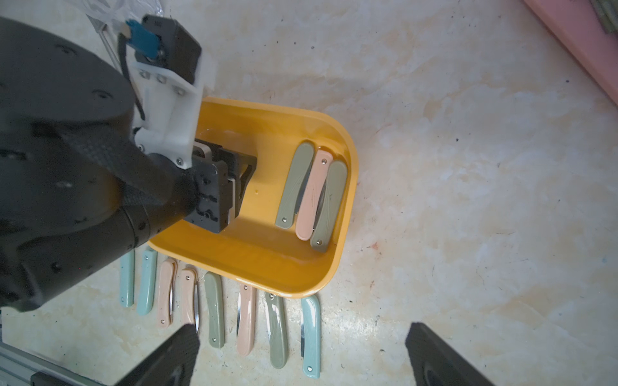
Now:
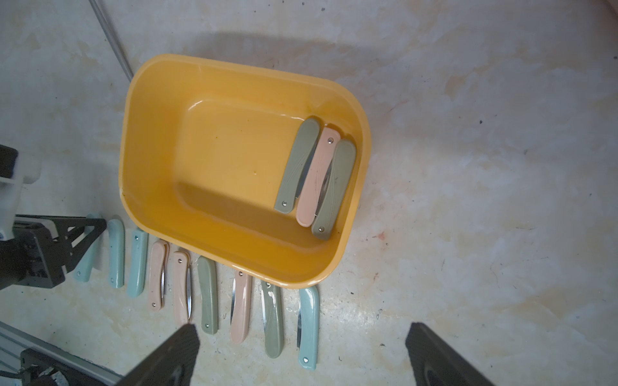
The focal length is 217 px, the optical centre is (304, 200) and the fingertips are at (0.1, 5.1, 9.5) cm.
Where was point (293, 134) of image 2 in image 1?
[290, 157]
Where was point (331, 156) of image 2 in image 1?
[325, 175]
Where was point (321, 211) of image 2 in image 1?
[318, 225]
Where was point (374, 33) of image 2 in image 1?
[358, 66]
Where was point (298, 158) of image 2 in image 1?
[296, 178]
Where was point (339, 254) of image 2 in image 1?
[335, 263]
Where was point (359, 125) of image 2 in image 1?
[347, 148]
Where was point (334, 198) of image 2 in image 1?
[329, 213]
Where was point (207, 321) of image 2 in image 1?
[214, 335]
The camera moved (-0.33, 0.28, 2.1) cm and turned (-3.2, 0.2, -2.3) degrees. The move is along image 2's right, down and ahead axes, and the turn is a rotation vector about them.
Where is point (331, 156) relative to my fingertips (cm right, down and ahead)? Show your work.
Match in image 1: (325, 175)
Lens distortion: small
With the camera's turn undone = (325, 175) rotated by (3.2, -0.2, 2.3) degrees = (326, 163)
Parallax in y = 163 − 156 = 7 px, too small to triangulate
Depth ≈ 22.2 cm
Right of the camera ≈ 2.7 cm
Down from the camera ≈ -4.2 cm
From the fingertips = (right, down, depth) − fingertips = (2.7, -4.2, 22.2) − (0.1, 5.1, 9.5) = (2.6, -9.3, 12.7) cm
Between the fingers? no
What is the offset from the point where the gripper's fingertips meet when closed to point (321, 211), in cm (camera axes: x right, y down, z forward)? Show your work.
Match in image 1: (318, 225)
Lens distortion: small
With the camera's turn undone = (318, 225) rotated by (3.2, -0.2, 2.3) degrees = (316, 213)
Parallax in x = 316 − 321 = -5 px, too small to triangulate
Depth ≈ 22.6 cm
Right of the camera ≈ 1.7 cm
Down from the camera ≈ 1.0 cm
From the fingertips = (right, down, depth) − fingertips = (1.7, 1.0, 22.6) − (0.1, 5.1, 9.5) = (1.6, -4.1, 13.1) cm
Between the fingers? no
